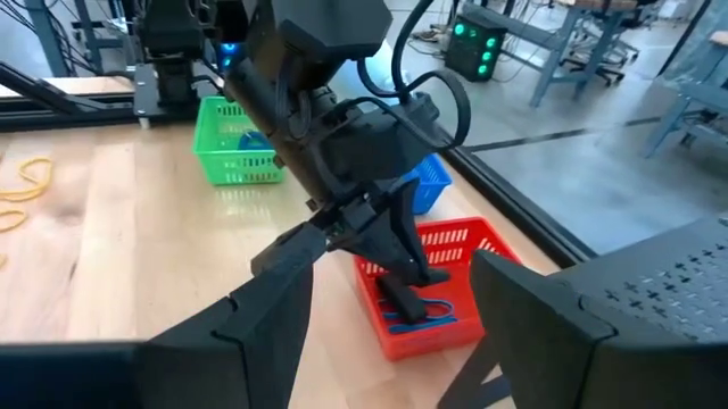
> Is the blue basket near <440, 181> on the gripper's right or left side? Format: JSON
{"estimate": "right"}
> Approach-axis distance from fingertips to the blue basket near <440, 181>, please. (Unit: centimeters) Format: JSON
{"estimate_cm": 33.4}
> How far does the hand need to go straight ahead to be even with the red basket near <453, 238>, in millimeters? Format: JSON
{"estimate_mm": 254}
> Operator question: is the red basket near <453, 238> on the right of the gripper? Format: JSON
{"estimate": true}
